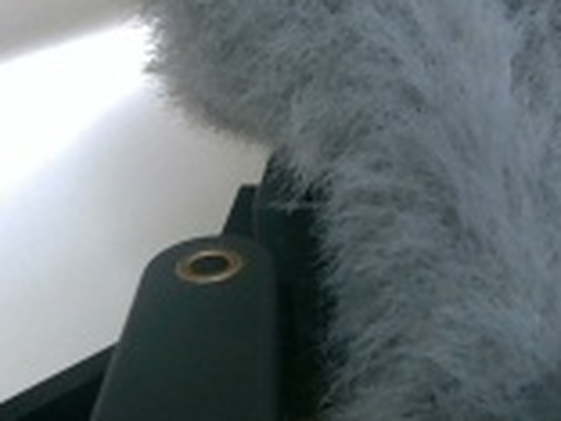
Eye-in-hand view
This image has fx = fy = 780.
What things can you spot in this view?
I can see a fluffy grey furry item, dark parts with a brass-coloured ring around a hole, and a pale surface with a bright glare.

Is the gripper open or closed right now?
I can't tell for sure, because the fluffy material hides much of the view and only some dark parts are visible.

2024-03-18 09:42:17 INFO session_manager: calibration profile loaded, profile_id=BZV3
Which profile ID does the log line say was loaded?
Profile ID BZV3

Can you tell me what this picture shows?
It is a blurry close-up of something soft and grey filling the right side, next to a dark, rounded part against a pale, brightly lit background.

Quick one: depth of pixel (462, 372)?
roughly 7.6cm

